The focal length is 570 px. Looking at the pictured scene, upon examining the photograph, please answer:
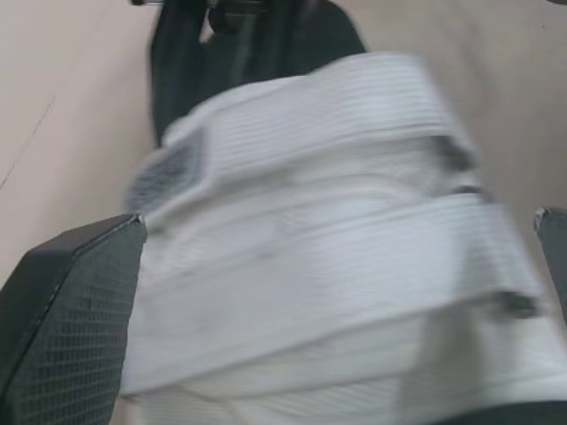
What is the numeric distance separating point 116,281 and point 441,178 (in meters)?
0.075

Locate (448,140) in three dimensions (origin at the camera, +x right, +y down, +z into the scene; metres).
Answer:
(0.038, -0.016, 0.128)

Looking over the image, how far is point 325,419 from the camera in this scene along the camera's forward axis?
11.8cm

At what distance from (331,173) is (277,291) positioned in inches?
1.16

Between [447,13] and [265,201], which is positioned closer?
[265,201]

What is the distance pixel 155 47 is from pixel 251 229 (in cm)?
10.3

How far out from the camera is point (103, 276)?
83 millimetres

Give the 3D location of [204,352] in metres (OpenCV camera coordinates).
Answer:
(-0.017, 0.030, 0.121)

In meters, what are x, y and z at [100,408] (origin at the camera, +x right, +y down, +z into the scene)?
(-0.026, 0.028, 0.080)

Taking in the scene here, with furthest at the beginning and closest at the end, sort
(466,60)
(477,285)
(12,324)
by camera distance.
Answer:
(466,60)
(477,285)
(12,324)

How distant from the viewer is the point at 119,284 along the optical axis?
90mm

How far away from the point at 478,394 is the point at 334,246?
0.042 meters

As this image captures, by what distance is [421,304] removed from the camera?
110mm

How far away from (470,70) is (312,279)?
0.191 meters

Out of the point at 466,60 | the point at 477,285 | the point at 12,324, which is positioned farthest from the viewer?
the point at 466,60

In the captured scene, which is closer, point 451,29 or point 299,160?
point 299,160

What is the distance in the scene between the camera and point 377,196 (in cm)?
12.5

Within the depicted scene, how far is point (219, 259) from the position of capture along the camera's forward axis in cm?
13.1

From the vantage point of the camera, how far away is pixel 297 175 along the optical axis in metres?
0.130

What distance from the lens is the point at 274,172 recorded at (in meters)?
0.130

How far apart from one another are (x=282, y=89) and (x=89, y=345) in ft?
0.295

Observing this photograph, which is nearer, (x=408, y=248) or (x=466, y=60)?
(x=408, y=248)

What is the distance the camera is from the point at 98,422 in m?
0.079
